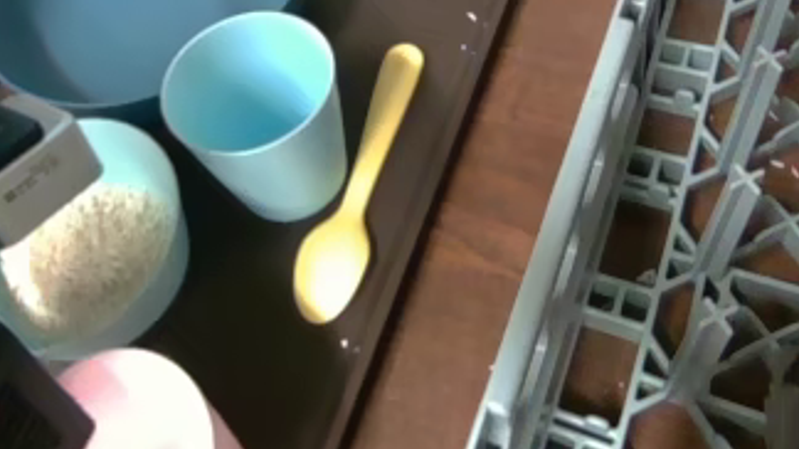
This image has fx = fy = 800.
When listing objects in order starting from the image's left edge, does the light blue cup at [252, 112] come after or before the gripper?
before
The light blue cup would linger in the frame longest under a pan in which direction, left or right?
left
